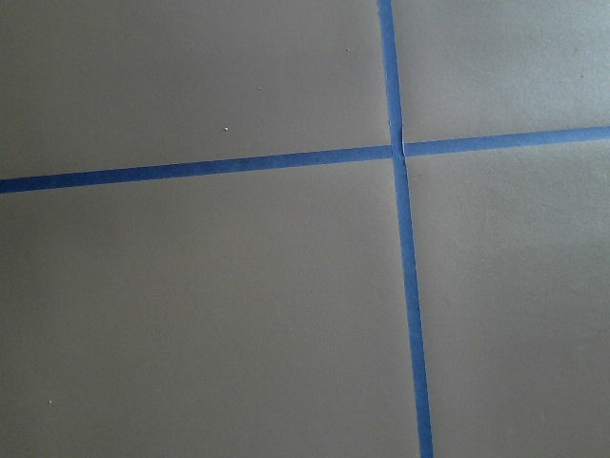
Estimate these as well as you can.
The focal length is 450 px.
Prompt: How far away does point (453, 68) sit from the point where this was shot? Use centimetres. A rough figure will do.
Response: 36 cm.

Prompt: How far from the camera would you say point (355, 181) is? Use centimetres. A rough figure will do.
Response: 35 cm.

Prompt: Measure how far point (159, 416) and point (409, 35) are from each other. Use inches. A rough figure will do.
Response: 14 in.

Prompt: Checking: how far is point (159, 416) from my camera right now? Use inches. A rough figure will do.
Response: 14 in.

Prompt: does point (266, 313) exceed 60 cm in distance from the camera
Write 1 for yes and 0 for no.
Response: 0

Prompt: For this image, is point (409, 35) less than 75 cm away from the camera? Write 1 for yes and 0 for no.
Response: 1

